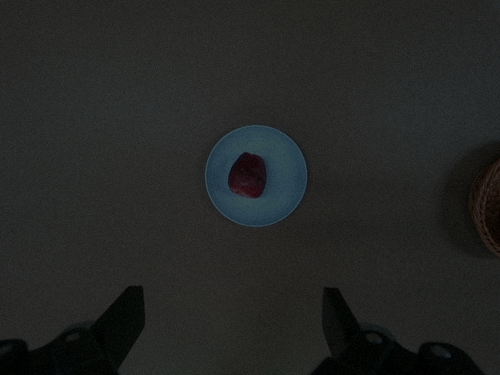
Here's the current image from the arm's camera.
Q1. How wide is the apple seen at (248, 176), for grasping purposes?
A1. About 6.6 centimeters.

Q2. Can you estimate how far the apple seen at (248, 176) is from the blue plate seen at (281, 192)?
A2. About 10.9 centimeters.

